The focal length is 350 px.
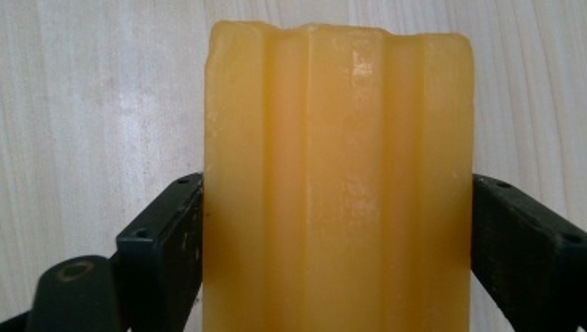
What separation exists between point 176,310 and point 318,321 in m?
0.032

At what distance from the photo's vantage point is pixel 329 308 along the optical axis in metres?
0.081

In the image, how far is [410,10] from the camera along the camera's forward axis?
184 mm

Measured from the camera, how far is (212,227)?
85 millimetres

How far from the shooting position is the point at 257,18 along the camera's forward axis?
0.589 ft

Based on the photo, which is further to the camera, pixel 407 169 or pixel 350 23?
pixel 350 23

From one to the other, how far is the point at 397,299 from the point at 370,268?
1.1 cm

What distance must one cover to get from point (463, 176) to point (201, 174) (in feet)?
0.223

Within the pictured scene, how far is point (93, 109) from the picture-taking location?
174 millimetres

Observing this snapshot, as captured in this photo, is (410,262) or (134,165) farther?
(134,165)

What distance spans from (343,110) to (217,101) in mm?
31

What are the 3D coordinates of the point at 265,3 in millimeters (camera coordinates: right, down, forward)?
(-14, -84, 180)

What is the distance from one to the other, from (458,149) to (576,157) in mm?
152

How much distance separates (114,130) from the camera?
0.174 meters

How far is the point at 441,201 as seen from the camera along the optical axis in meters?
0.084

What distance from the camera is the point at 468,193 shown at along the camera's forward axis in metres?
0.085

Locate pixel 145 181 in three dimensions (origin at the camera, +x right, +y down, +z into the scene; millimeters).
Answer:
(-73, 8, 173)

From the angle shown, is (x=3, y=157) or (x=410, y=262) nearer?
(x=410, y=262)

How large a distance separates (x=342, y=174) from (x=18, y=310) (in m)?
0.180

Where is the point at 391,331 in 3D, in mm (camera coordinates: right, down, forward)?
(24, 40, 83)

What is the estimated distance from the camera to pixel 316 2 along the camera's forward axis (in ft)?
0.595
